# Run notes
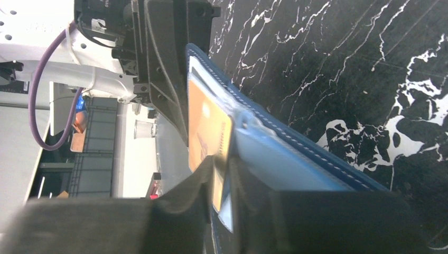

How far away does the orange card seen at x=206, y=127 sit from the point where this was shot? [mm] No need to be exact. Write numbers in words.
one hundred fifty-one millimetres
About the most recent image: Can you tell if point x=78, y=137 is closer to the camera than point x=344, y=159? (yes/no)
no
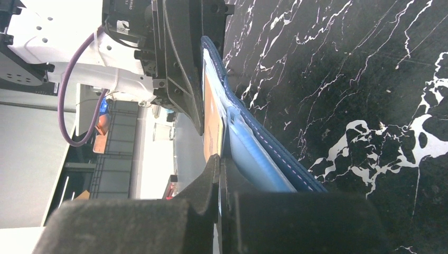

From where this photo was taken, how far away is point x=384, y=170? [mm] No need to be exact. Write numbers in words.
one hundred sixty-seven millimetres
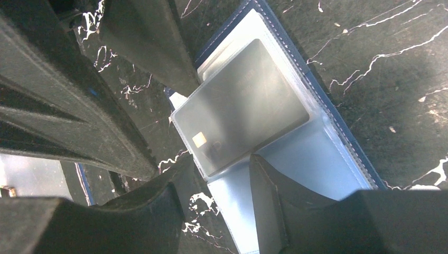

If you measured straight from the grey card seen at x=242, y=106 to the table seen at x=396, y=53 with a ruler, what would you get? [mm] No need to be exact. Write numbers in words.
eighty millimetres
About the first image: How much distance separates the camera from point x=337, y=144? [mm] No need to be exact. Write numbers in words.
one hundred ninety-seven millimetres
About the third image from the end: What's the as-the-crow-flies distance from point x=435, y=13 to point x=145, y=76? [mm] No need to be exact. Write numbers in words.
two hundred thirty-two millimetres
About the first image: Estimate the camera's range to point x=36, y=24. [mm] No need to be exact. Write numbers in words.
two hundred ninety-four millimetres
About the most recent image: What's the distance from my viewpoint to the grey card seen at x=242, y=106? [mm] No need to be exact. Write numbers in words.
one hundred forty-one millimetres
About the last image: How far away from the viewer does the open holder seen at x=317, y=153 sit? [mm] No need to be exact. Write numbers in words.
one hundred twenty-nine millimetres
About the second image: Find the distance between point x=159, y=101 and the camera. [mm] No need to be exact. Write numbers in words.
five hundred twenty-one millimetres
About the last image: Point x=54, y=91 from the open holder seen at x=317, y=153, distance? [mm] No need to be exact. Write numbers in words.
one hundred twenty-four millimetres
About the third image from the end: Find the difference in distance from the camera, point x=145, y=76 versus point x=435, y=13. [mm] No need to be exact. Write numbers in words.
ninety-four millimetres
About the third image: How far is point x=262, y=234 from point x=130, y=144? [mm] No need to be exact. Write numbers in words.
seventy millimetres
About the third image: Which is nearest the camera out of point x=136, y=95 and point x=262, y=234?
point x=262, y=234
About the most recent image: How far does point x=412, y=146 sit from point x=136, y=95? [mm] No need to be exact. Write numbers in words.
two hundred eight millimetres
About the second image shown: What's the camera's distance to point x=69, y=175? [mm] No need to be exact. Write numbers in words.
two thousand five hundred twenty-one millimetres
